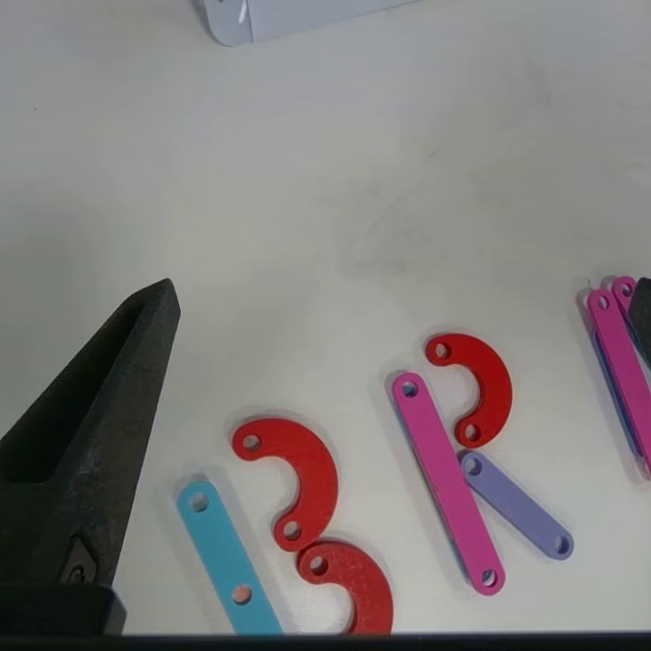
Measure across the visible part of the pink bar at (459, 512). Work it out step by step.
True size ≈ 13.1 cm
Endpoints: (403, 374), (493, 594)
Size in pixels = √((493 - 403)² + (594 - 374)²) = 238 px
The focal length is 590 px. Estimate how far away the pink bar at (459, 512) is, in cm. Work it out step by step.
Distance from the camera = focal length × true size / size in pixels = 590 × 13.1 / 238 = 32.5 cm
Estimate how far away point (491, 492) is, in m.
0.335
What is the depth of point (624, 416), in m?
0.372
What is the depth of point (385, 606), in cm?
30.7
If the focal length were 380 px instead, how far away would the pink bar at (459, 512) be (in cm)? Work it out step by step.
Distance from the camera = focal length × true size / size in pixels = 380 × 13.1 / 238 = 20.9 cm
